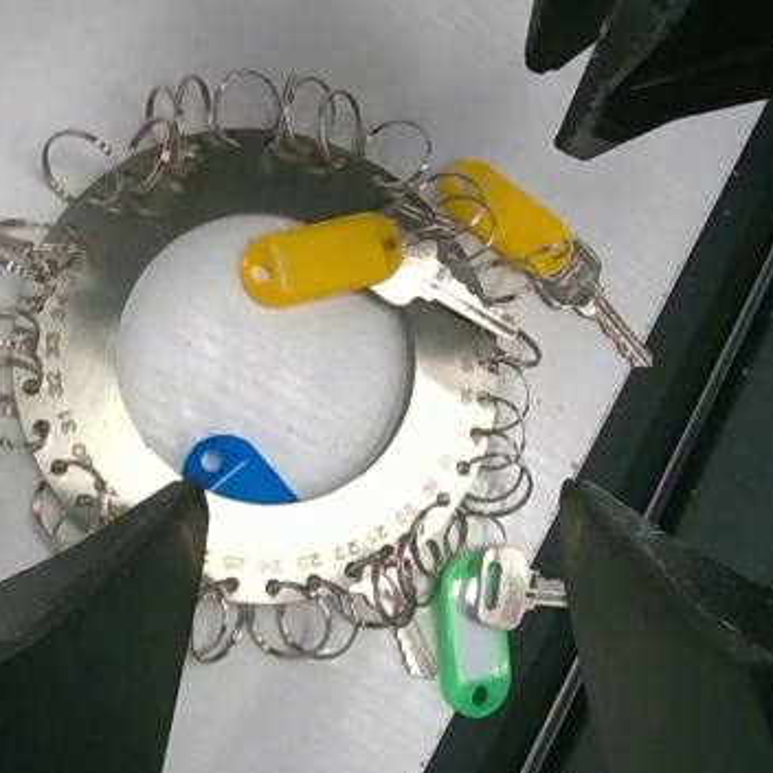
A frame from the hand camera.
If this photo were printed on thin paper and viewed through the back against a light, would the blue-tagged key at (x=225, y=462) appear to the left or right of the green tag at (x=475, y=653)? Right
Would a line sliding down from the top of the photo reach the yellow-tagged key at (x=348, y=253) before the blue-tagged key at (x=225, y=462)? Yes
Which of the yellow-tagged key at (x=348, y=253) or the green tag at (x=475, y=653) could be slid left, as the camera sees it, without getting any closer to the other? The yellow-tagged key
If paper is unrolled rightward across the image from beyond both, which of the blue-tagged key at (x=225, y=462) or the yellow-tagged key at (x=348, y=253) vanishes under it first? The blue-tagged key
